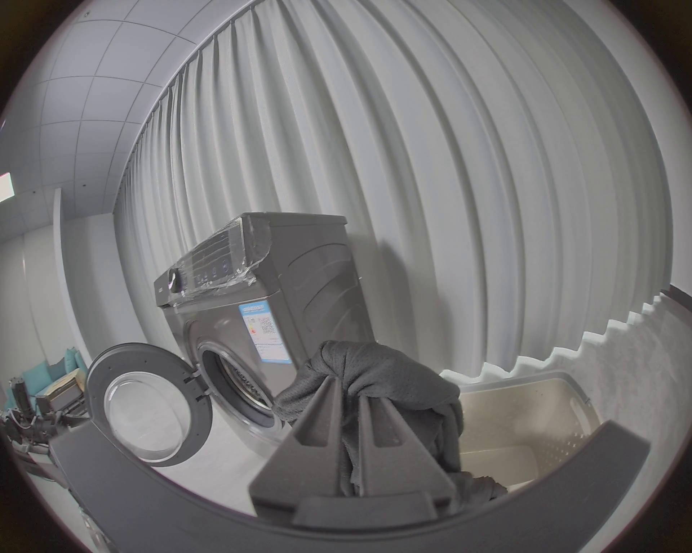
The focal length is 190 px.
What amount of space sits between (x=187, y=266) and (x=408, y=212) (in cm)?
71.0

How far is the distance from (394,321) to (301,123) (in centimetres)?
103.0

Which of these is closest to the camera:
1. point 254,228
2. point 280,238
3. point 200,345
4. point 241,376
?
point 254,228

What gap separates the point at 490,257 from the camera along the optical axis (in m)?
0.63

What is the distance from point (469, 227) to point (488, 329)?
1.544 ft

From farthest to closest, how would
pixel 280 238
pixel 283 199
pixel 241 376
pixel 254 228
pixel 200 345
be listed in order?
1. pixel 283 199
2. pixel 241 376
3. pixel 200 345
4. pixel 280 238
5. pixel 254 228

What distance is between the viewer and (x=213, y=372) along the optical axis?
1.619ft

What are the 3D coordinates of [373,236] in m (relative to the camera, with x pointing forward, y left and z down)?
(0.785, -0.113, -0.168)

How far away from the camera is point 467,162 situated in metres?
0.56

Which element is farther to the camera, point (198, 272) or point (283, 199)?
point (283, 199)

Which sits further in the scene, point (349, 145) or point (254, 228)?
point (349, 145)

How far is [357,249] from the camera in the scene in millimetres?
758

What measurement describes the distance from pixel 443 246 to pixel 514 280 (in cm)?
31.8

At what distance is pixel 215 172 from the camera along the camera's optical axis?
912mm

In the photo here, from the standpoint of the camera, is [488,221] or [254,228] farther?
[488,221]

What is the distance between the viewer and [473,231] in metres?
0.60

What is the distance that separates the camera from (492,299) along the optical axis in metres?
0.66

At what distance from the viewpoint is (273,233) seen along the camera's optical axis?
285mm

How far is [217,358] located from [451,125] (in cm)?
118.0

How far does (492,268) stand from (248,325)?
83.3 cm

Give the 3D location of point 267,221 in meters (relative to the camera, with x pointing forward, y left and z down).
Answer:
(0.272, 0.124, -0.084)

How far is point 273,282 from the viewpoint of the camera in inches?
10.56

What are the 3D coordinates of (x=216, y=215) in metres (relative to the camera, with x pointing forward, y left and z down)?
(0.975, 0.804, -0.370)
